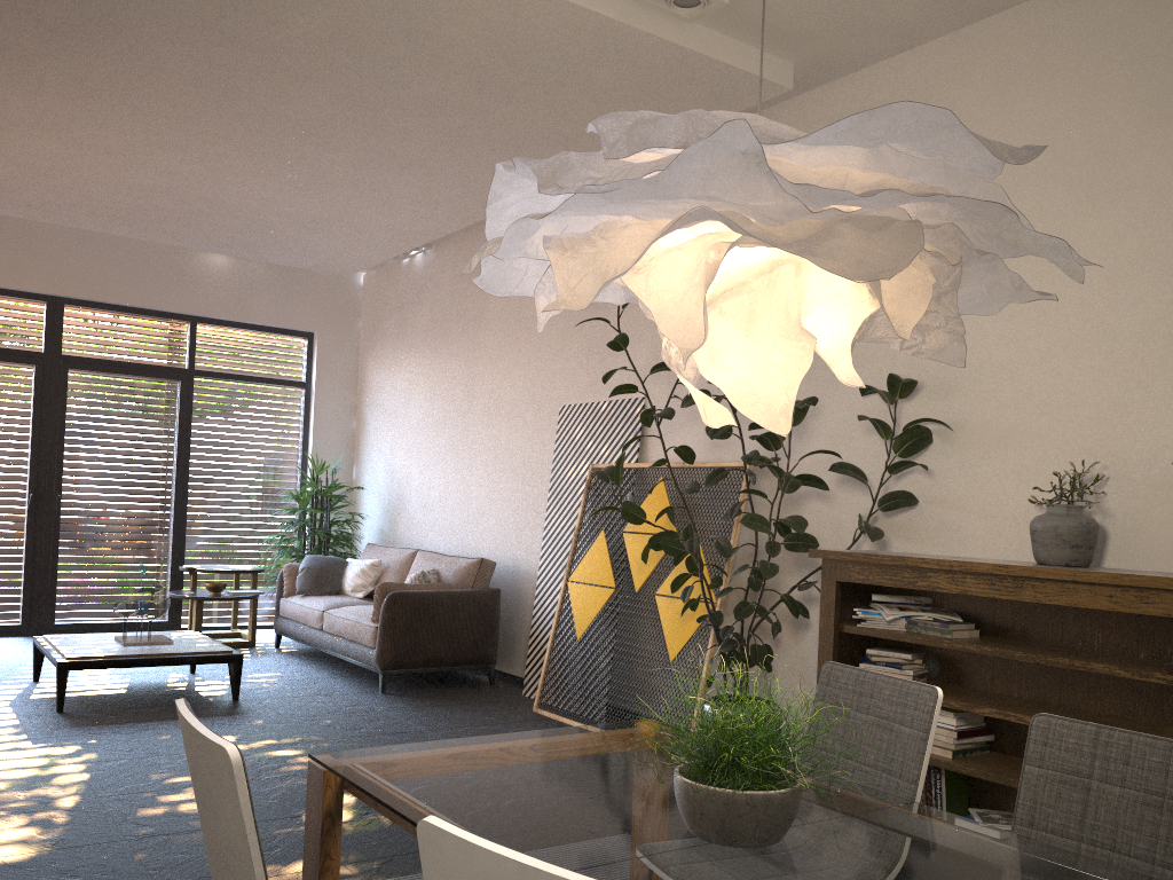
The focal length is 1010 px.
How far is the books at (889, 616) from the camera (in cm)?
447.2
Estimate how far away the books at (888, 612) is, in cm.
448.0
